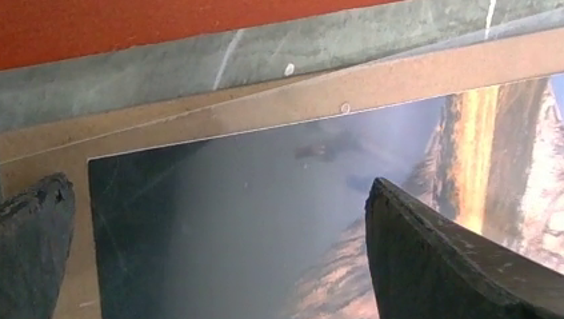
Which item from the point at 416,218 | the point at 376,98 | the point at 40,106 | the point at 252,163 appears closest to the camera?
the point at 416,218

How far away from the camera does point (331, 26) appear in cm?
19.4

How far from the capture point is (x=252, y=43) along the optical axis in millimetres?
177

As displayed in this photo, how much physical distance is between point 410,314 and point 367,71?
0.371 ft

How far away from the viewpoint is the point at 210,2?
0.143 m

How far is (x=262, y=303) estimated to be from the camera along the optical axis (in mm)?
206

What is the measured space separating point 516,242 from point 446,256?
8.66 inches

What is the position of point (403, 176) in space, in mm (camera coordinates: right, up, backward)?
(48, -6, -234)

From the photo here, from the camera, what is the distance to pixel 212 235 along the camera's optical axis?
0.186m

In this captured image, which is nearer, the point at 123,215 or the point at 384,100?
the point at 123,215

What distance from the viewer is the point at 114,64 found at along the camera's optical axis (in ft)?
0.497

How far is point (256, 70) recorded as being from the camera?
0.592 ft

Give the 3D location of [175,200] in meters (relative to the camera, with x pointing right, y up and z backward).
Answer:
(-0.033, -0.012, -0.174)

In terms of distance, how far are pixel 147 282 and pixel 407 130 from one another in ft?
0.375

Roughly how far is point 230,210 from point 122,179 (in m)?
0.040

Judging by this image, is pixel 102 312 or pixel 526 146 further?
pixel 526 146

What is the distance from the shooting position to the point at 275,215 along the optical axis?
0.200 metres

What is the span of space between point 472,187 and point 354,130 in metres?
0.082

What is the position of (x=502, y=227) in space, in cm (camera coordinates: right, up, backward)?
(10.4, -3.2, -28.4)

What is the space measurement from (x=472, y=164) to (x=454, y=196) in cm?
1.7

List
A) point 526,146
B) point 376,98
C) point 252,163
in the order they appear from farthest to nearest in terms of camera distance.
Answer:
point 526,146, point 376,98, point 252,163

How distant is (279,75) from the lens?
0.612ft

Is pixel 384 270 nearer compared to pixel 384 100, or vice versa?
pixel 384 270
